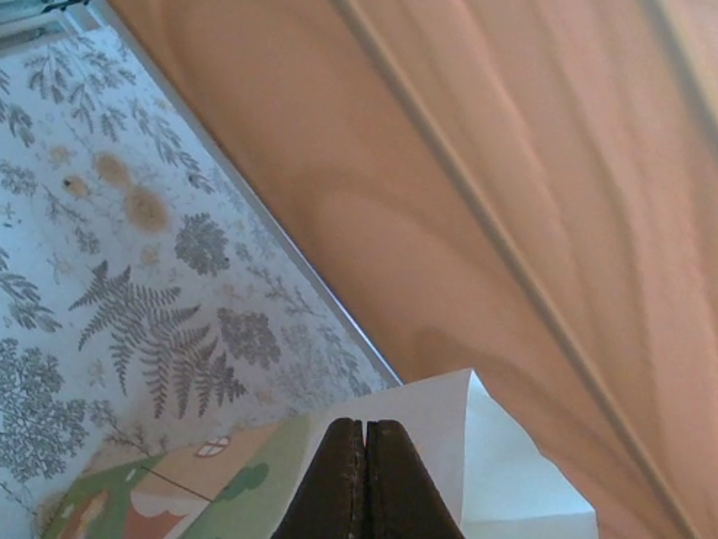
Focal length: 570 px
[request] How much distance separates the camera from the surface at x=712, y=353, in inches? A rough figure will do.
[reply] Roughly 22 inches.
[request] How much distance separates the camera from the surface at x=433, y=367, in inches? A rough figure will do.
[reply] Roughly 27 inches.
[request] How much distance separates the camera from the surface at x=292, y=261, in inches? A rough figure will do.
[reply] Roughly 23 inches.
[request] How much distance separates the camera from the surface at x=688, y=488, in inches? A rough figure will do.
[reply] Roughly 26 inches.
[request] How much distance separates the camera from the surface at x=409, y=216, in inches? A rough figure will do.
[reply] Roughly 23 inches.
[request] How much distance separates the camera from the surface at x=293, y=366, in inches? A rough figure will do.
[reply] Roughly 21 inches.
